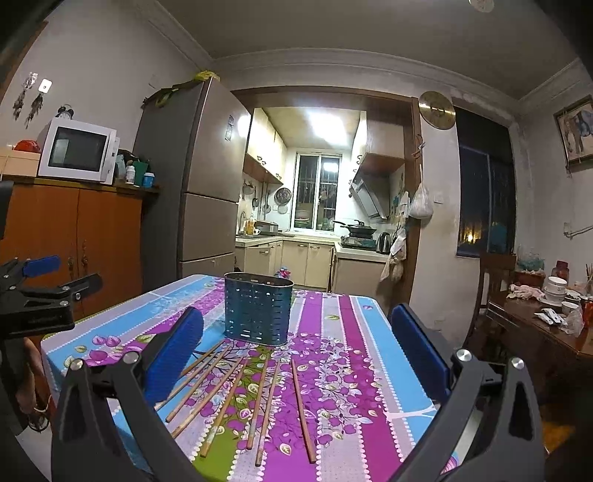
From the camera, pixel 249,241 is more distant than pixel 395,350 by 169 centimetres.
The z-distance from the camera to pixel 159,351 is 7 centimetres.
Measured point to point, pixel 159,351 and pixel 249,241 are 211 centimetres apart.
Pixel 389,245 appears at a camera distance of 205 centimetres.
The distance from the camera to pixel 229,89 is 160 centimetres.
